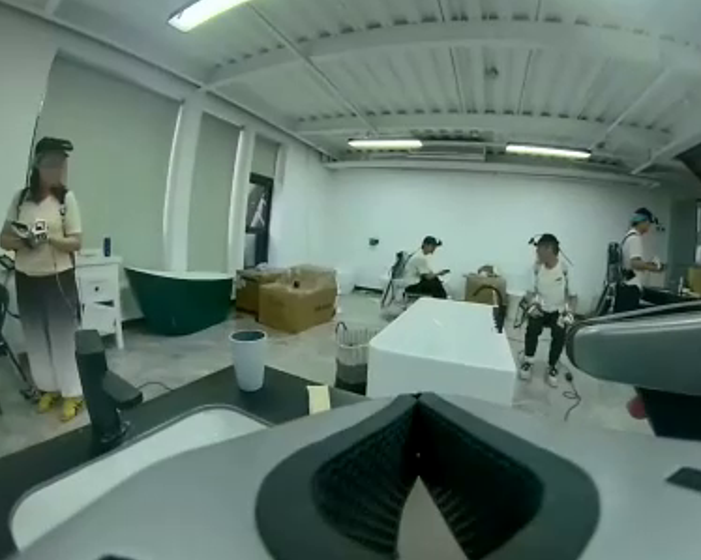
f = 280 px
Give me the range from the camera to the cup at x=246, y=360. approx. 62.0 cm
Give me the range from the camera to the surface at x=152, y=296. approx. 254.0 cm
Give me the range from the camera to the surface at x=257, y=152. approx. 428.3 cm
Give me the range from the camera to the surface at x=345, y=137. approx. 460.0 cm
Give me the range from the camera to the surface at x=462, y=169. approx. 434.2 cm
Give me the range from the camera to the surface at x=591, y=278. approx. 371.9 cm
